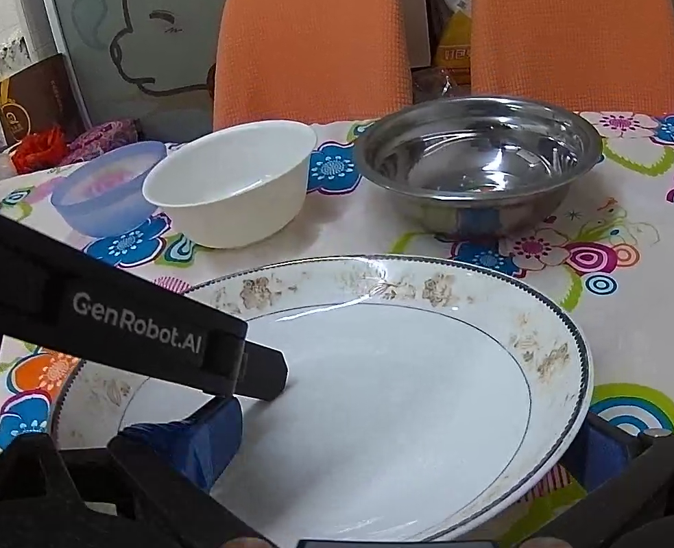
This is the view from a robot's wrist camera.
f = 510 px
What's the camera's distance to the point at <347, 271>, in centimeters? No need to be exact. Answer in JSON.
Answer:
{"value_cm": 21}
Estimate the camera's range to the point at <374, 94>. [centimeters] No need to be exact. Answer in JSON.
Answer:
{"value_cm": 79}
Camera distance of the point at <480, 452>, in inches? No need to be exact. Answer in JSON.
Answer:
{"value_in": 5}
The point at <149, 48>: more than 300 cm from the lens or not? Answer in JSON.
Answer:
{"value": false}
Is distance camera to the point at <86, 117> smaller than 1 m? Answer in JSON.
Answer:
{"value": false}
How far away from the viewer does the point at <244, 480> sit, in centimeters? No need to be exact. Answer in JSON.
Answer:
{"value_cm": 14}
